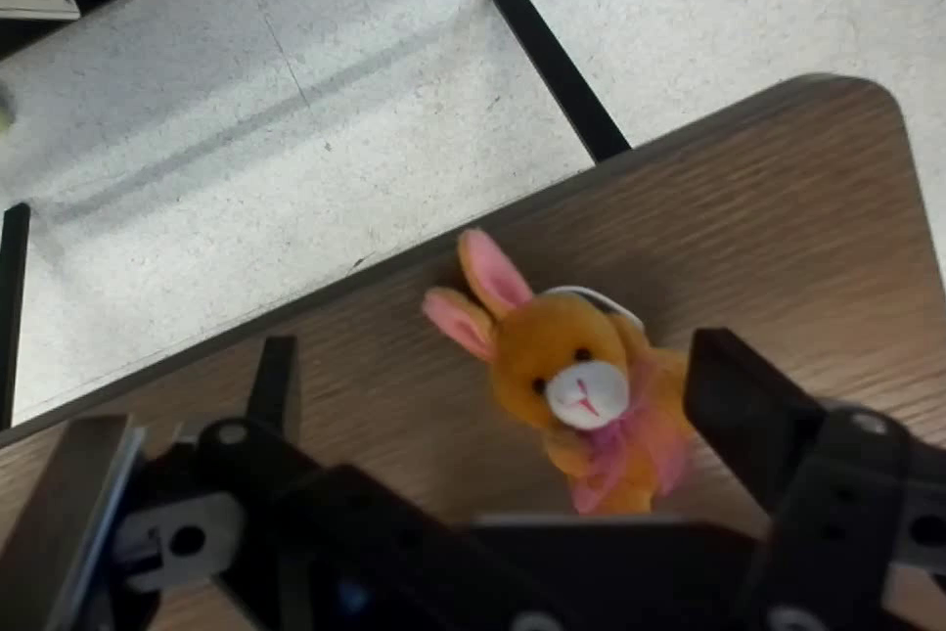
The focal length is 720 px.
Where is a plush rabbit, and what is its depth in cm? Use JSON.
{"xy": [591, 384], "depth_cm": 17.7}
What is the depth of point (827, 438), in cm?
11.2
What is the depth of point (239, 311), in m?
1.023
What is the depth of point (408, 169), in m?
0.961
